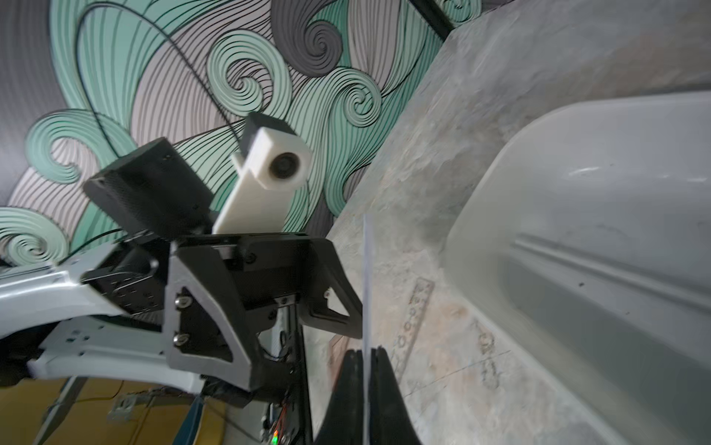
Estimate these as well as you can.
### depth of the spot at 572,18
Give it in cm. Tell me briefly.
Somewhere near 29.6 cm.

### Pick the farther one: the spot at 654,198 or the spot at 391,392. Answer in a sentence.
I'd go with the spot at 654,198.

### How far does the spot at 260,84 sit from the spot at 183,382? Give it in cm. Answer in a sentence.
My estimate is 55.3 cm.

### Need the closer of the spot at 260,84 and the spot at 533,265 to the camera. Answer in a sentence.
Pretty sure it's the spot at 533,265.

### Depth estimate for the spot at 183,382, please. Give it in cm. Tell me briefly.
Close to 36.0 cm.

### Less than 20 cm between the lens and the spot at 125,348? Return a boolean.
false

